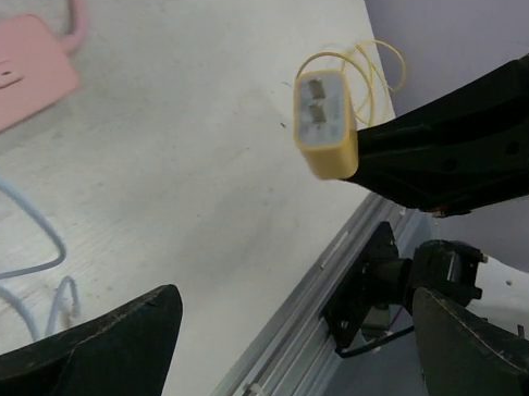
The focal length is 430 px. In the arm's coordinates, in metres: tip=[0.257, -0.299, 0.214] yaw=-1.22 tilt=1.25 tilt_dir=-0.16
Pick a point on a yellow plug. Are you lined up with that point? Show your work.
Yellow plug: at (324, 116)
Where the gripper would land if lowered straight down: (40, 291)
Error right in the picture ≈ 0.042 m
Error up in the picture ≈ 0.082 m
Picture right, in the arm's axes = (cos(yaw), sin(yaw)) = (cos(-1.22), sin(-1.22)) = (0.344, -0.939)
Picture up, in the arm's axes = (-sin(yaw), cos(yaw)) = (0.939, 0.344)
Move = error right * picture right + error up * picture up = 0.042 * (0.344, -0.939) + 0.082 * (0.939, 0.344) = (0.091, -0.011) m
Target = tip + move = (0.257, -0.299) + (0.091, -0.011) = (0.348, -0.310) m
Length of the move = sqrt(0.091^2 + (-0.011)^2) = 0.092 m
Lined up (within 0.02 m)? 0.092 >= 0.02, so no
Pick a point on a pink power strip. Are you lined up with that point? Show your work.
Pink power strip: at (22, 71)
Where the gripper would land if lowered straight down: (40, 291)
Error right in the picture ≈ -0.030 m
Error up in the picture ≈ 0.118 m
Picture right, in the arm's axes = (cos(yaw), sin(yaw)) = (cos(-1.22), sin(-1.22)) = (0.344, -0.939)
Picture up, in the arm's axes = (-sin(yaw), cos(yaw)) = (0.939, 0.344)
Move = error right * picture right + error up * picture up = -0.030 * (0.344, -0.939) + 0.118 * (0.939, 0.344) = (0.100, 0.069) m
Target = tip + move = (0.257, -0.299) + (0.100, 0.069) = (0.357, -0.230) m
Length of the move = sqrt(0.100^2 + 0.069^2) = 0.121 m
Lined up (within 0.02 m)? 0.121 >= 0.02, so no
